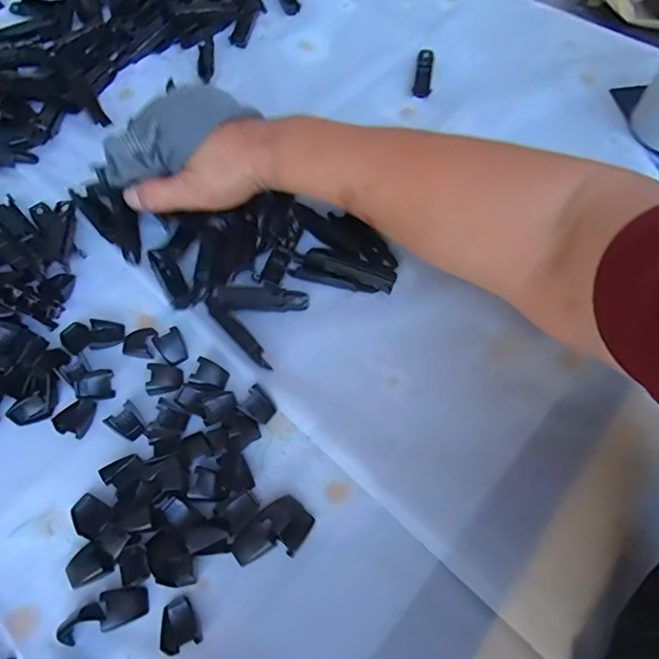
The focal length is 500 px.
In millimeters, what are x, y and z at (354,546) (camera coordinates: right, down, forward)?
(14, 121, 278)

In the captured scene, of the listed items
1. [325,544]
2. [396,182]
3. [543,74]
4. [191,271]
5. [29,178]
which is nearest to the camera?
[325,544]

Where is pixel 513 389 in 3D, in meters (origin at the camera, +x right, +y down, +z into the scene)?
(0.116, 0.038, 0.313)

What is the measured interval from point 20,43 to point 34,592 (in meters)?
0.469

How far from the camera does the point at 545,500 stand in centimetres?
28.0

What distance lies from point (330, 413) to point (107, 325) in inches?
6.45

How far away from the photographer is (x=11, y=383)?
0.315m

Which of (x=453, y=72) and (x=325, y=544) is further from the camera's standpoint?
(x=453, y=72)

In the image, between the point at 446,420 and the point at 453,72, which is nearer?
the point at 446,420

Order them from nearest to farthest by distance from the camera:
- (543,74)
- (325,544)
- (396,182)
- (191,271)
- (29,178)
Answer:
(325,544), (396,182), (191,271), (29,178), (543,74)

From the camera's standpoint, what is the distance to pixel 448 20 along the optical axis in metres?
0.492

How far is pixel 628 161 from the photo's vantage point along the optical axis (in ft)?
1.326

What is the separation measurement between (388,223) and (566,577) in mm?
228

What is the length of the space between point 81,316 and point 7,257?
74mm

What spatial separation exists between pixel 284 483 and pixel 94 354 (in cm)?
15.3

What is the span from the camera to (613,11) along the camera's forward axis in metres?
0.630

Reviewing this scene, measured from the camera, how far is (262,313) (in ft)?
1.107

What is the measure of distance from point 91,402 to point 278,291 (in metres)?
0.140

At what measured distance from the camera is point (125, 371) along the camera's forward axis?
12.87 inches

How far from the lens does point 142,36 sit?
0.467 metres

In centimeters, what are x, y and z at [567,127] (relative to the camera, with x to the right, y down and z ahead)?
(20.3, -17.2, 42.3)

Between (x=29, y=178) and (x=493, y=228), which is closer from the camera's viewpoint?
(x=493, y=228)

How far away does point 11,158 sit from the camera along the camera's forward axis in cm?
40.0
